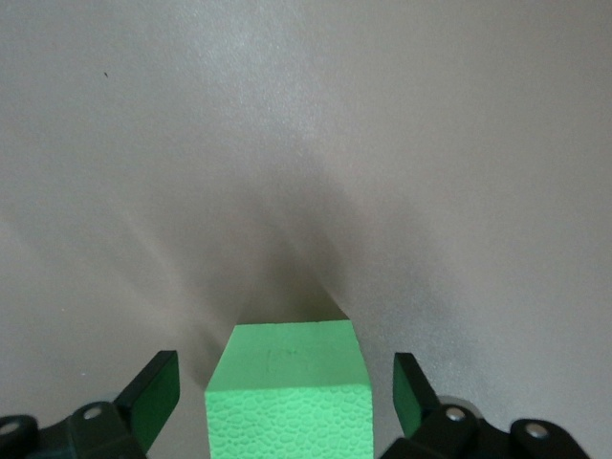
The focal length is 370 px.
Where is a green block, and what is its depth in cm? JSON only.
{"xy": [288, 394], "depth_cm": 13.1}
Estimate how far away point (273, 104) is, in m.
0.173
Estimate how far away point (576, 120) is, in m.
0.178
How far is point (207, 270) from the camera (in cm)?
18.5
